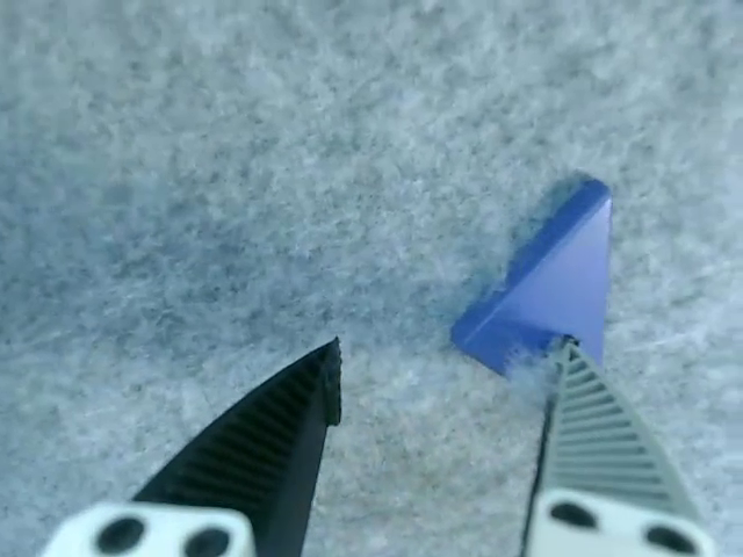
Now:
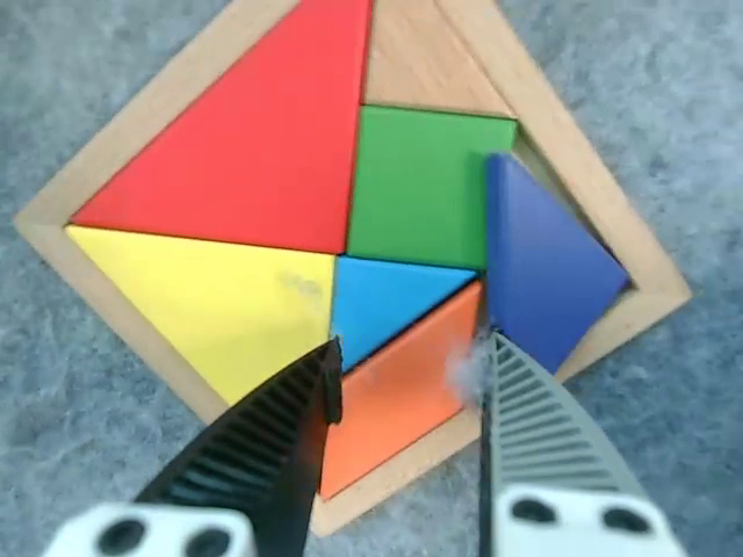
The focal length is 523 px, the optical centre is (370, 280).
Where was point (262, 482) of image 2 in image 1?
on the gripper
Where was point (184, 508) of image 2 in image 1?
on the gripper
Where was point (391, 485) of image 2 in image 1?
out of view
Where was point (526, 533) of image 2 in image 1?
on the gripper
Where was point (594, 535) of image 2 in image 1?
on the gripper
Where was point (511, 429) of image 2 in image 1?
on the gripper
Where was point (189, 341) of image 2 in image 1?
out of view
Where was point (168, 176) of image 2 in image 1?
out of view
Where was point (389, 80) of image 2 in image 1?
out of view
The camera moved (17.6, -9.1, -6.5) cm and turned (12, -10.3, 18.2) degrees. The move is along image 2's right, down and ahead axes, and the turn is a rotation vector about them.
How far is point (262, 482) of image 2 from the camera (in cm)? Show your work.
Same point in image 1: it moves with the camera, so can't triangulate
Depth by eye ≈ 8.6 cm
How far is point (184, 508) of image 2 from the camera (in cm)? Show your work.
Same point in image 1: it moves with the camera, so can't triangulate
Depth by eye ≈ 7.7 cm
